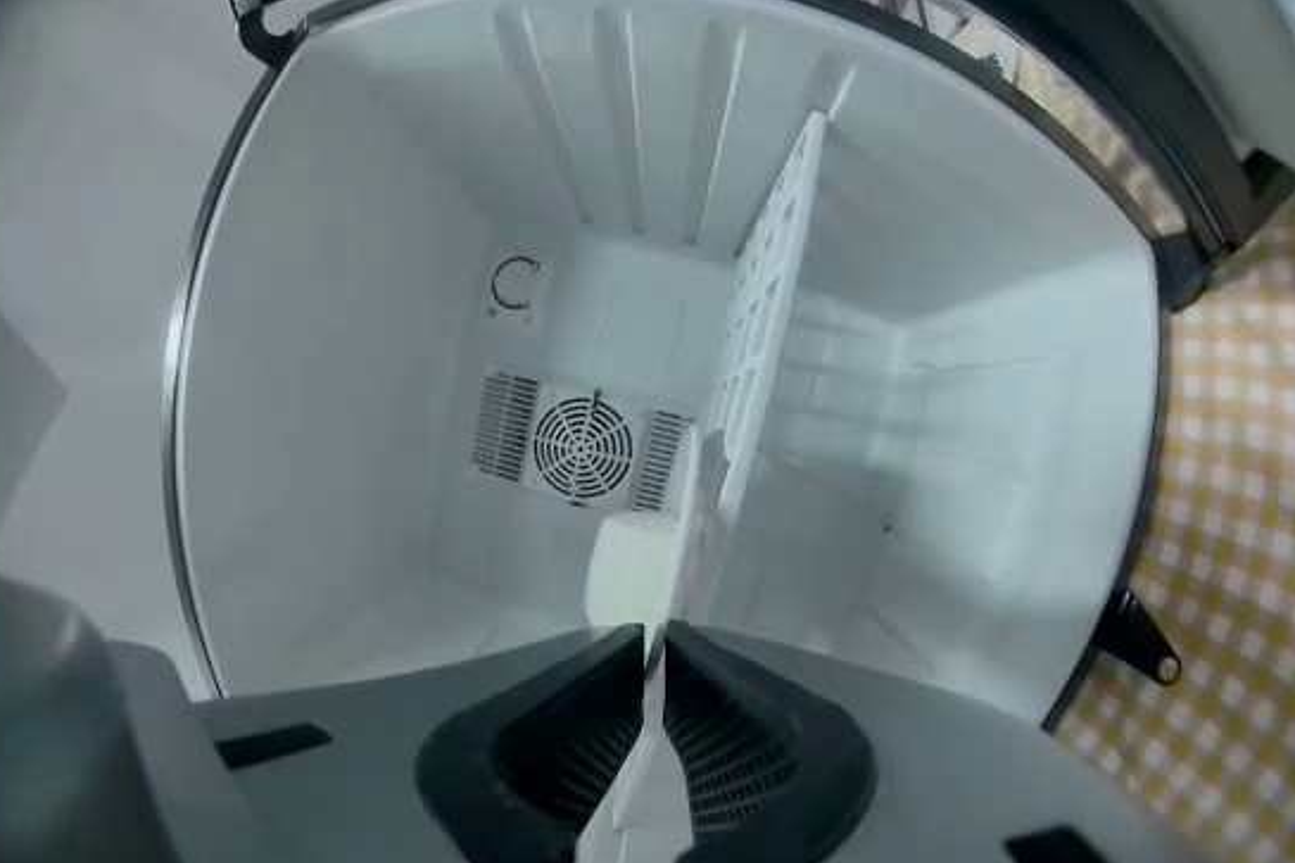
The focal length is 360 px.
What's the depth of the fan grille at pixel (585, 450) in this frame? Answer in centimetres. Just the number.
28.6
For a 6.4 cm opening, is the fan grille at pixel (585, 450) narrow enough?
No.
